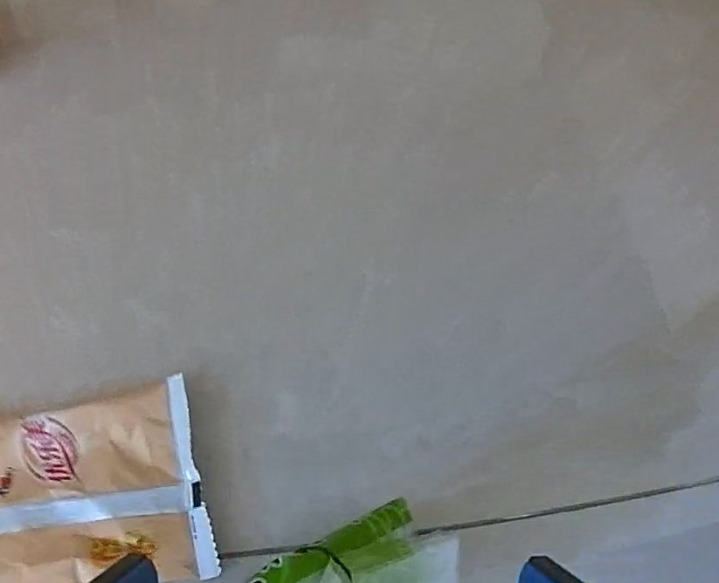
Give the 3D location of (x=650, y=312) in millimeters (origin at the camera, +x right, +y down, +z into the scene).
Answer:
(144, 6, 297)

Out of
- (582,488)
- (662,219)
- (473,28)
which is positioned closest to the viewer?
(582,488)

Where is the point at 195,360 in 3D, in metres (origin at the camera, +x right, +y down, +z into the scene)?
(-0.068, 0.027, 0.259)

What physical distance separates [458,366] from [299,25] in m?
0.244

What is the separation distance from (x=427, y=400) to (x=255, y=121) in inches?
6.87

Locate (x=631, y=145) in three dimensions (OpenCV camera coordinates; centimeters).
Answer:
(16.3, -9.4, 36.1)

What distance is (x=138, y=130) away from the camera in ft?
1.064

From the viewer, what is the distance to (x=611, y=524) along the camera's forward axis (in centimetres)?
24.0

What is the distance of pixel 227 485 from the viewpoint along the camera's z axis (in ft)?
0.764

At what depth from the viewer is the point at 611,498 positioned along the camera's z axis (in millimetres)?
246

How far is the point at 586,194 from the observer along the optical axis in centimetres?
33.2

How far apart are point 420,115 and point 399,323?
13.3 cm

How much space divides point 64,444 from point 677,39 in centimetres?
50.5

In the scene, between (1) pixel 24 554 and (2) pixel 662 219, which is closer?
(1) pixel 24 554

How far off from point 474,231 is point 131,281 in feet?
0.529

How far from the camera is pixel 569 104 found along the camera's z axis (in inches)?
14.65

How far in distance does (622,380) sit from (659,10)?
0.368m

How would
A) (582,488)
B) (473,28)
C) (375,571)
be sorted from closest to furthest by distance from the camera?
(375,571) < (582,488) < (473,28)

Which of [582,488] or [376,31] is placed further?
[376,31]

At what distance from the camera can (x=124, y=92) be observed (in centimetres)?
33.9

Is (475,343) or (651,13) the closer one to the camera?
(475,343)

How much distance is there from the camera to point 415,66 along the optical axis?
37.1cm

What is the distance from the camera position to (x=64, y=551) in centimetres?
20.6
